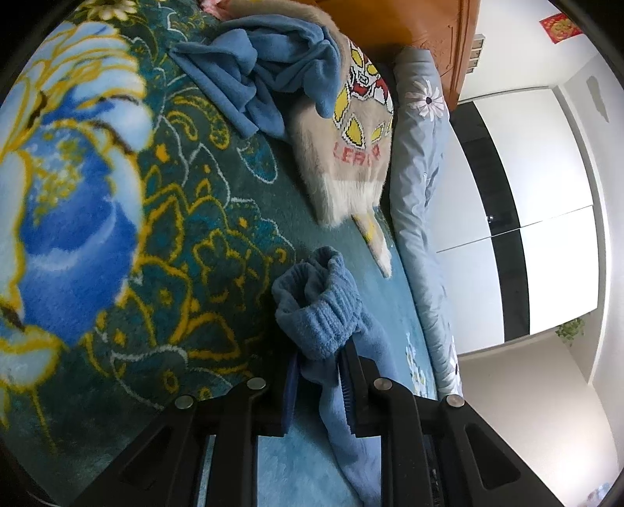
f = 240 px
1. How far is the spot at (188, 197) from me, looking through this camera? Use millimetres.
About 113 mm.
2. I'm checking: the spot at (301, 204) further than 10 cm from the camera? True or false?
True.
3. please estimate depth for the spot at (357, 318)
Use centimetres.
About 12.4 cm.
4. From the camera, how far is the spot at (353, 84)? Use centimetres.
About 24.5 cm.
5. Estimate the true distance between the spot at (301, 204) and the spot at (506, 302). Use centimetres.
About 212.7 cm.
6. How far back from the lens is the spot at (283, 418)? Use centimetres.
About 6.8 cm.
